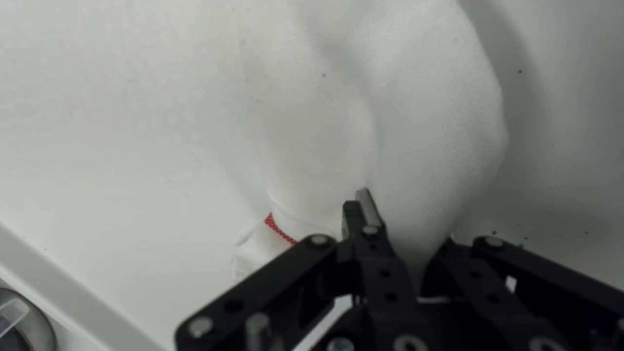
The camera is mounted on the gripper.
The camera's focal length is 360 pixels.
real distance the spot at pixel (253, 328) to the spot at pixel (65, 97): 23 cm
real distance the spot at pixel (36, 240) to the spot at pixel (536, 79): 37 cm
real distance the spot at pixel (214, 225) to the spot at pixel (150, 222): 5 cm
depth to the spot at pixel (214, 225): 24 cm
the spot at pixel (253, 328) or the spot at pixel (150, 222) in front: the spot at pixel (253, 328)
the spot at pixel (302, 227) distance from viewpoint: 20 cm
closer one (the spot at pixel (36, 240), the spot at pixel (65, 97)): the spot at pixel (65, 97)
